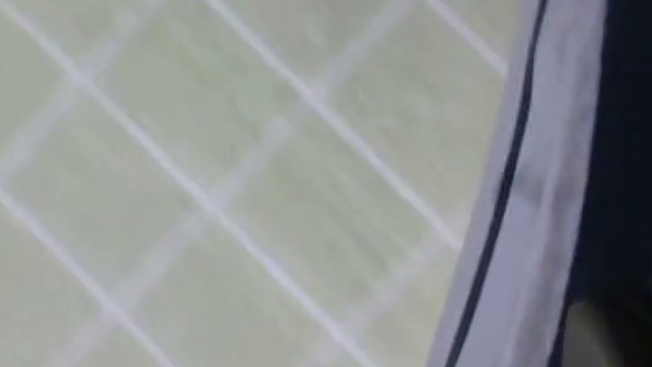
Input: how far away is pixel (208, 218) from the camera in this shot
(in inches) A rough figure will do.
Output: about 12 inches
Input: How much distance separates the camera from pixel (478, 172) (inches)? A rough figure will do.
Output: about 12 inches
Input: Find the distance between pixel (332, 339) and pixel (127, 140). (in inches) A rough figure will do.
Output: about 3 inches
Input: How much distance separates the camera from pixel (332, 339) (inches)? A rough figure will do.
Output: about 12 inches
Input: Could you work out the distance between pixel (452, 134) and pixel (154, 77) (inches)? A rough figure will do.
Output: about 3 inches
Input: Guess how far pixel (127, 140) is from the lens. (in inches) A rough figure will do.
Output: about 12 inches
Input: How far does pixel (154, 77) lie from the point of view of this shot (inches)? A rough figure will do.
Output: about 12 inches
